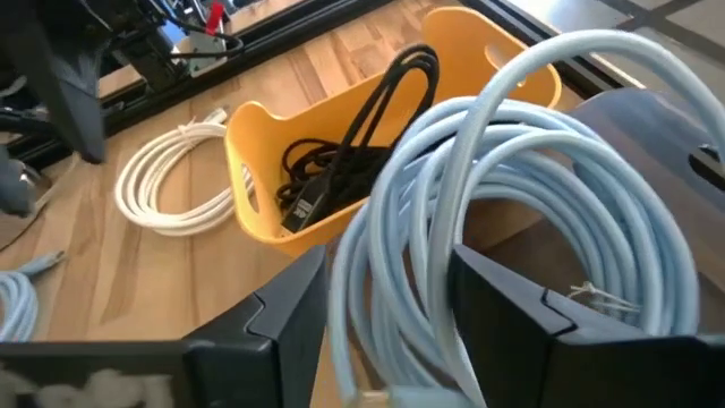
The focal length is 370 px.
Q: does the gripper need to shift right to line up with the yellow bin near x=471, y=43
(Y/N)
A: Y.
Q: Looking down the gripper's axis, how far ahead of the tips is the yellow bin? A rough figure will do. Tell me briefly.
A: About 21 cm.
